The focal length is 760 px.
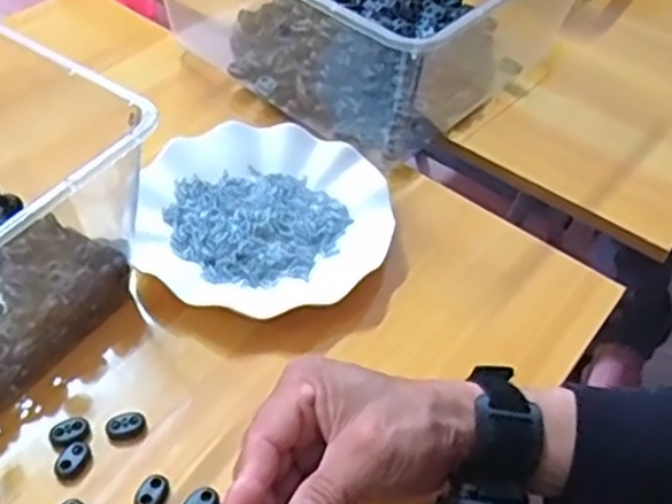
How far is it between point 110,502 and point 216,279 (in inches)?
6.07

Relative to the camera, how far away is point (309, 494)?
34.5 cm

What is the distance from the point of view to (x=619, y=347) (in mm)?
972

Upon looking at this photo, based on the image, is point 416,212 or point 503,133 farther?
point 503,133

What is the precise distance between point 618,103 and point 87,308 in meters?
0.518

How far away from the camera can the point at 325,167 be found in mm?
587

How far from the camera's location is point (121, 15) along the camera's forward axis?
2.430 feet

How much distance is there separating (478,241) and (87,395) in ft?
0.967

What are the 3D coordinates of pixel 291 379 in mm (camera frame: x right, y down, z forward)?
(-22, 62, 367)

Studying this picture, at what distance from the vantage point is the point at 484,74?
70.2 centimetres

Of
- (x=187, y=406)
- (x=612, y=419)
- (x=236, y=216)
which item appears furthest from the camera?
(x=236, y=216)

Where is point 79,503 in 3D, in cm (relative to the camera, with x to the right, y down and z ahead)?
(-13.6, 13.4, 40.5)

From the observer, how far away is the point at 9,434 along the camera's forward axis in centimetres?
43.1

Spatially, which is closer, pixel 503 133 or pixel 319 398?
pixel 319 398

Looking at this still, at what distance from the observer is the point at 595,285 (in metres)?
0.552

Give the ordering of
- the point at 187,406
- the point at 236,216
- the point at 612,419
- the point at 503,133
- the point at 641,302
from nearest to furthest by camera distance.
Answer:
the point at 612,419, the point at 187,406, the point at 236,216, the point at 503,133, the point at 641,302

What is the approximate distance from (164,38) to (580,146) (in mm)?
392

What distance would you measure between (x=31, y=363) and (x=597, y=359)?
737 mm

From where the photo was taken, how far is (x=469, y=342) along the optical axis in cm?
52.2

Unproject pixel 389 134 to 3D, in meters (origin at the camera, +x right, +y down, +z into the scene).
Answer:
(0.044, -0.095, 0.612)

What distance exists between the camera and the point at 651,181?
2.094 feet

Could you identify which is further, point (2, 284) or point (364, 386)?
point (2, 284)

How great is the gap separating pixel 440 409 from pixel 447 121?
0.336 meters
